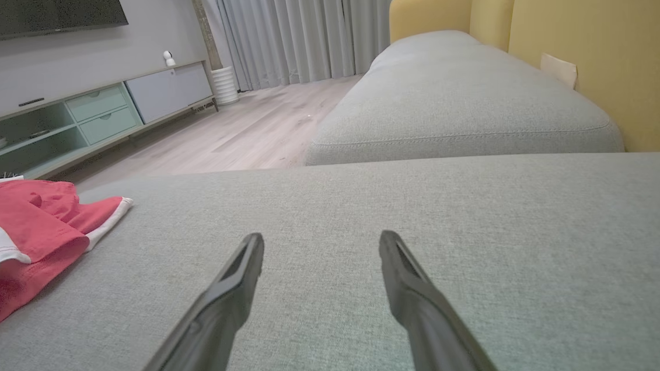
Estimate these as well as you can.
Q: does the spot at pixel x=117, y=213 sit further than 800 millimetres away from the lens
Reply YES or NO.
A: NO
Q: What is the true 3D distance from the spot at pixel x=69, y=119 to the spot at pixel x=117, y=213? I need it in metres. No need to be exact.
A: About 2.04 metres.
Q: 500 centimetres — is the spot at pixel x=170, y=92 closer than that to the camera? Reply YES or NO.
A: YES
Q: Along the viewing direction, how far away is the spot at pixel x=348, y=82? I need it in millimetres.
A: About 3223 millimetres.
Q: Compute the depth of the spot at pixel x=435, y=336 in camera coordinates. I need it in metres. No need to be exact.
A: Estimated at 0.06 metres.
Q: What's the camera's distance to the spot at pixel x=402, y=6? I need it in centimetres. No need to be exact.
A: Its depth is about 251 centimetres.
